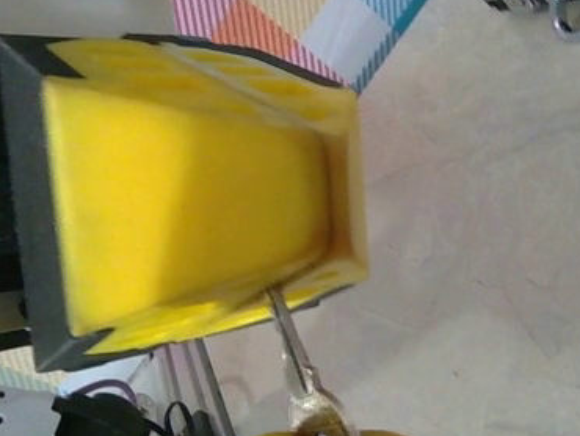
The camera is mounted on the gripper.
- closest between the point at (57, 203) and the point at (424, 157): the point at (57, 203)
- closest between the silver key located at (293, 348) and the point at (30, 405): the silver key located at (293, 348)
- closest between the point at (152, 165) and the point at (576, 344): the point at (152, 165)
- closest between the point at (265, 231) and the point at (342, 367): the point at (265, 231)
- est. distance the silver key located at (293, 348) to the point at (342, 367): 15.3 in
